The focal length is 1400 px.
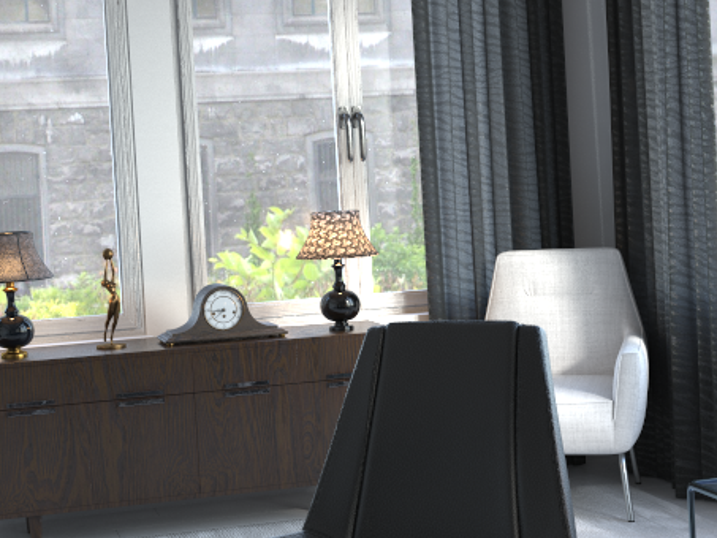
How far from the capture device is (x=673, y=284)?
4.66 m

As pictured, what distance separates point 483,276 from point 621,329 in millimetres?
517

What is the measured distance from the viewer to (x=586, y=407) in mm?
4451

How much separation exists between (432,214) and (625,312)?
75 cm

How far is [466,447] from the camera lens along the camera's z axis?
2772 mm

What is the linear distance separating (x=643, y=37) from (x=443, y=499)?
2538 millimetres

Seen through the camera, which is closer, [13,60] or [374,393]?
[374,393]

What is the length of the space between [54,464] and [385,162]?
1.65 meters

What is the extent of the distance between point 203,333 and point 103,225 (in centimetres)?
61

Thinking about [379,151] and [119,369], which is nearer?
[119,369]

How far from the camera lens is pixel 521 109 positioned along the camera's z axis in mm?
5068

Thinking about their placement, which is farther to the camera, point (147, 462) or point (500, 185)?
point (500, 185)

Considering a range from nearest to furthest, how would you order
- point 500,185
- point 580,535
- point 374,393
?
1. point 374,393
2. point 580,535
3. point 500,185

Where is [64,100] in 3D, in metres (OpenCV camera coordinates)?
(-1.02, -0.58, 4.78)

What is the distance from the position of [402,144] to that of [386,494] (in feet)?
8.22

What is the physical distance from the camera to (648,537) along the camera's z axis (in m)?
4.26

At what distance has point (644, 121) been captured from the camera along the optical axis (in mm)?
4880

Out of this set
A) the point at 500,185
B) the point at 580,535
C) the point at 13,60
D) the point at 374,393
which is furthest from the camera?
the point at 500,185

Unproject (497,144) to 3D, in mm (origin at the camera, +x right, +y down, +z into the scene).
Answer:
(499, -449, 5081)

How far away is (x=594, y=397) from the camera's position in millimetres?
4469

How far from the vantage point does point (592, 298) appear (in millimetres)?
4921

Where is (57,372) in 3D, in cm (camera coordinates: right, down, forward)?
(-93, 32, 431)

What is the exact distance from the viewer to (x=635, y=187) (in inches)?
196
